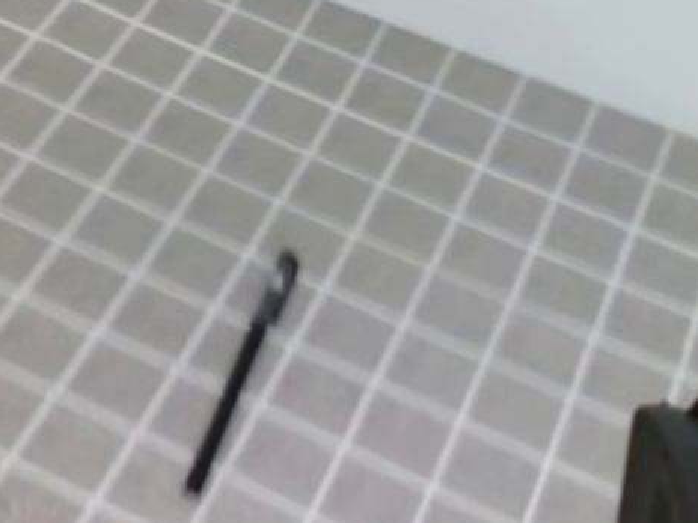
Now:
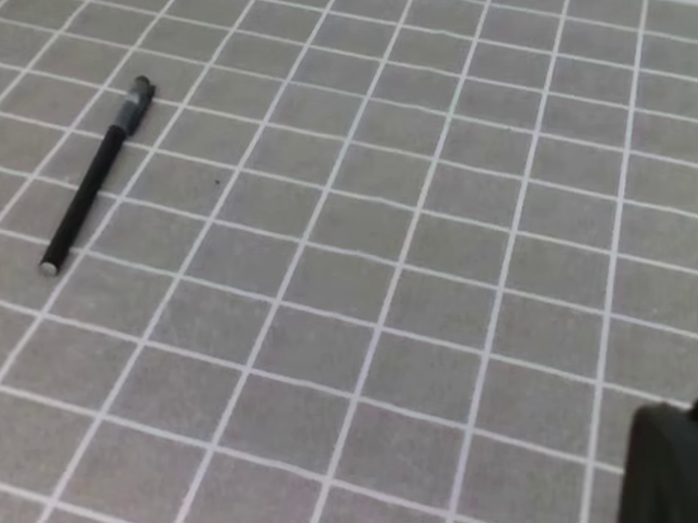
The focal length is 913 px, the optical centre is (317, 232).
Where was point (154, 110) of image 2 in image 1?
[295, 295]
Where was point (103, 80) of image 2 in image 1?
[249, 244]
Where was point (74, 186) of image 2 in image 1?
[216, 385]
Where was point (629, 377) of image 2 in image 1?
out of view
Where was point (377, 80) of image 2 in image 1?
[518, 275]
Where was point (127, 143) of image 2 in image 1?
[268, 334]
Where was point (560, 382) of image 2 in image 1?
out of view
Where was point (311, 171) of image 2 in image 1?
[441, 393]
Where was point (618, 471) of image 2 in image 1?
out of view
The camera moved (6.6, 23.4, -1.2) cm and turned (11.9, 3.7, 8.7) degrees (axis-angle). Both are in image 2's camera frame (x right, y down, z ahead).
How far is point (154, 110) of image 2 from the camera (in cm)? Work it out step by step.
Same point in image 1: (295, 295)
Lens distortion: small
Without the rotation = (295, 295) rotated by (-11.9, -3.7, -8.7) degrees = (259, 498)
Shift in y = 498 − 110 = 388 px
Pixels from centre = 498 − 232 = 266 px
Depth = (focal length × move down − pixels from centre × move ahead) / shift = (913 × 23.4 − 266 × (-1.2)) / 388 = (21364.2 − (-319.2)) / 388 = 21683.4 / 388 = 55.9 cm
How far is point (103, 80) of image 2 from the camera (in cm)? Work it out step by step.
Same point in image 1: (249, 244)
Lens distortion: small
Without the rotation = (249, 244) rotated by (-11.9, -3.7, -8.7) degrees = (204, 452)
Shift in y = 452 − 80 = 372 px
Pixels from centre = 452 − 232 = 220 px
Depth = (focal length × move down − pixels from centre × move ahead) / shift = (913 × 23.4 − 220 × (-1.2)) / 372 = (21364.2 − (-264)) / 372 = 21628.2 / 372 = 58.1 cm
